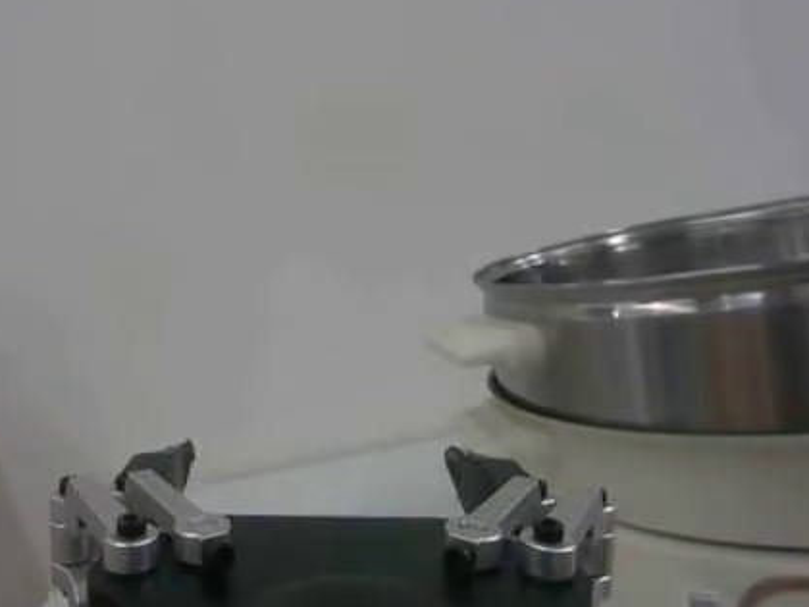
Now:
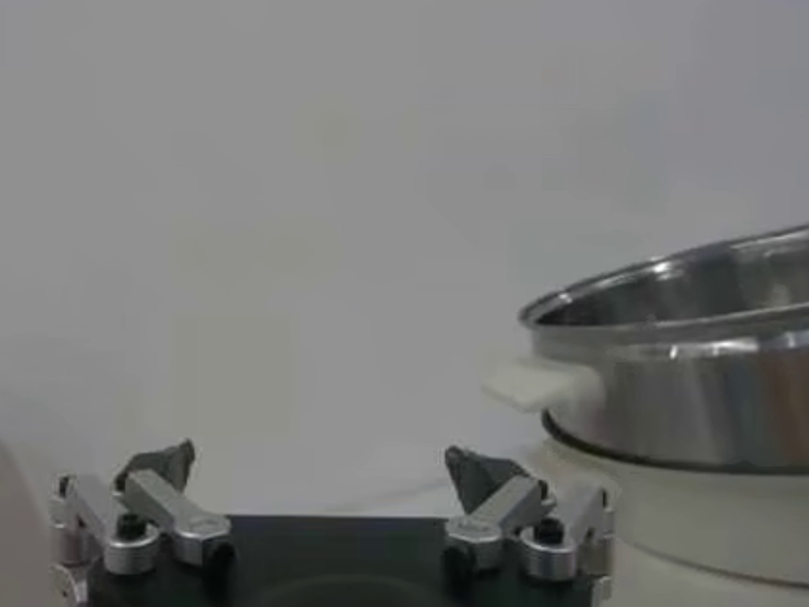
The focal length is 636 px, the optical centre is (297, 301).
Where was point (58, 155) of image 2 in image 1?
[26, 90]
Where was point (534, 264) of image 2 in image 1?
[501, 234]
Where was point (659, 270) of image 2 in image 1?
[615, 242]
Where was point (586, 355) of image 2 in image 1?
[533, 314]
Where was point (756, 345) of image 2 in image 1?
[694, 308]
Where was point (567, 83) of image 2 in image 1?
[547, 53]
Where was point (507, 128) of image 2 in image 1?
[484, 94]
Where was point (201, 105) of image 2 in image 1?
[176, 48]
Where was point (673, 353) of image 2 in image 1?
[615, 313]
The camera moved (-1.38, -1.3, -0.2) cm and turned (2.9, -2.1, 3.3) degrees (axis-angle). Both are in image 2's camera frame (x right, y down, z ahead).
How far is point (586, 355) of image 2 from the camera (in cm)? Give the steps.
In image 1: (533, 314)
Lens distortion: small
Without the rotation = (533, 314) rotated by (-2.9, 2.1, -3.3) degrees = (562, 332)
Shift in x = 562 - 586 = -24 px
Pixels from centre = 562 - 297 = 265 px
Depth = (focal length * move right - pixels from centre * move ahead) / shift = (636 * (-1.38) - 265 * (-0.2)) / (-24) = (-877.68 - (-53)) / (-24) = -824.68 / (-24) = 34.4 cm
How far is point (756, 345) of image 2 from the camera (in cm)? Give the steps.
In image 1: (694, 308)
Lens distortion: small
Without the rotation = (694, 308) rotated by (-2.9, 2.1, -3.3) degrees = (728, 317)
Shift in x = 728 - 756 = -28 px
Pixels from centre = 728 - 297 = 431 px
Depth = (focal length * move right - pixels from centre * move ahead) / shift = (636 * (-1.38) - 431 * (-0.2)) / (-28) = (-877.68 - (-86.2)) / (-28) = -791.48 / (-28) = 28.3 cm
